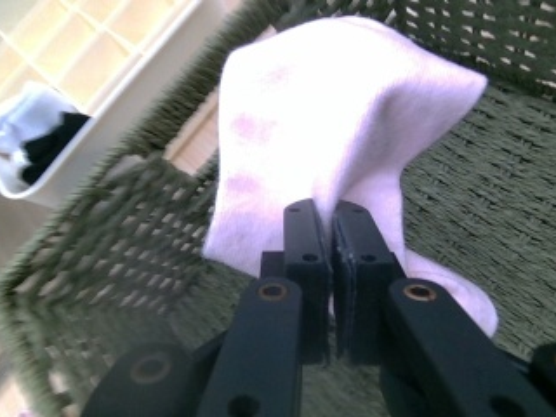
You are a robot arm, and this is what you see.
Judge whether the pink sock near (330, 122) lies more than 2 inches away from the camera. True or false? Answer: true
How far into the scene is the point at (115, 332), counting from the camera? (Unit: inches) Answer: 7.6
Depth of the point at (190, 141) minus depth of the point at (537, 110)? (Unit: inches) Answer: 3.7
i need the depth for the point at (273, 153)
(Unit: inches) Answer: 5.1
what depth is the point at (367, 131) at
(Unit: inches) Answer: 4.2
